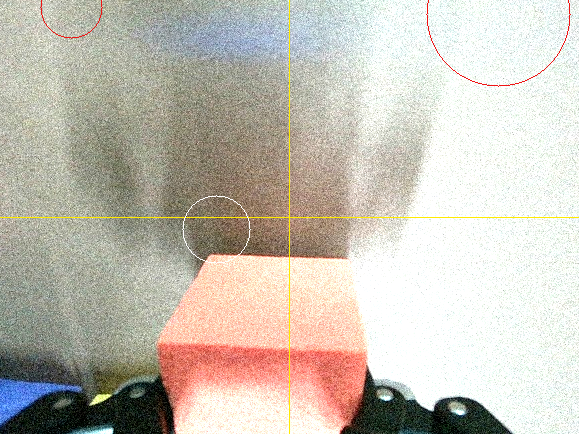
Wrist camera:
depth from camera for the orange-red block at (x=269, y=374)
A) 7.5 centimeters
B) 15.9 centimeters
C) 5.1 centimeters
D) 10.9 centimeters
D) 10.9 centimeters

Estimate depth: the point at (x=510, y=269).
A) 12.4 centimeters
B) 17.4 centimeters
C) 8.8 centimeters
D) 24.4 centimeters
B) 17.4 centimeters

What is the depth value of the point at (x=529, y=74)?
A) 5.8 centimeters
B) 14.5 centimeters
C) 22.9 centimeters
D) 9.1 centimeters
B) 14.5 centimeters

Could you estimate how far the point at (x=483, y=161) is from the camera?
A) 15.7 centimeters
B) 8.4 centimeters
A) 15.7 centimeters

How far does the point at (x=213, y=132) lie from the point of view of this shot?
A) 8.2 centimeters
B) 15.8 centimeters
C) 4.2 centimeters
B) 15.8 centimeters

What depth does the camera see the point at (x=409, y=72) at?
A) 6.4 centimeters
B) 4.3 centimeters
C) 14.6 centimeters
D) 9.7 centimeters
C) 14.6 centimeters

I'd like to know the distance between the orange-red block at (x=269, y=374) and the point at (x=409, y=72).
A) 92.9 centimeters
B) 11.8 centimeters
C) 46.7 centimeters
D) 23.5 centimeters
B) 11.8 centimeters

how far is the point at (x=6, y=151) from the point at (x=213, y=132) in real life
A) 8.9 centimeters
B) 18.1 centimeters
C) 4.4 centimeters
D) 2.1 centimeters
A) 8.9 centimeters

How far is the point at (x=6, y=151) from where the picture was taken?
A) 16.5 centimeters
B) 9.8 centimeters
A) 16.5 centimeters

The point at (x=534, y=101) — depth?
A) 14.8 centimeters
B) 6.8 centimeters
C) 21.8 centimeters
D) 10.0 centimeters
A) 14.8 centimeters

